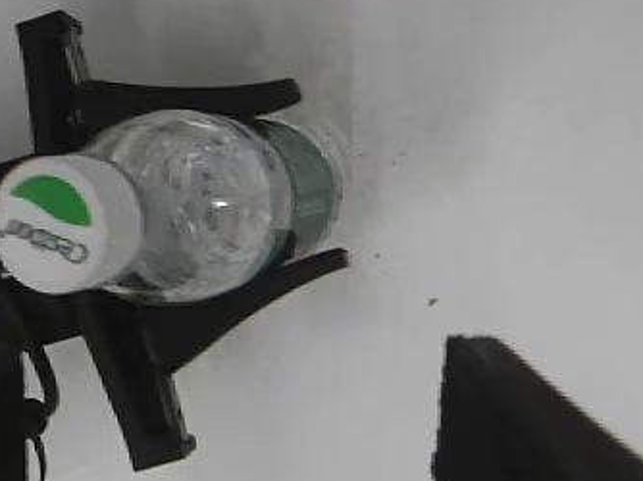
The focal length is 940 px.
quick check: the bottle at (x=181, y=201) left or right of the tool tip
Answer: Going by the photo, left.
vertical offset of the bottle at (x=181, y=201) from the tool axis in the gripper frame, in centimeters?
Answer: The gripper should go 2.9 cm down.
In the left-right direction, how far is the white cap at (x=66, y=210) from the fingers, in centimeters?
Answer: About 3.5 cm left, I think.
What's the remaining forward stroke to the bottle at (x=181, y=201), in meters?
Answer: 0.135 m forward.
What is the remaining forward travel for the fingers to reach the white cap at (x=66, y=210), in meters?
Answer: About 0.091 m, forward only.
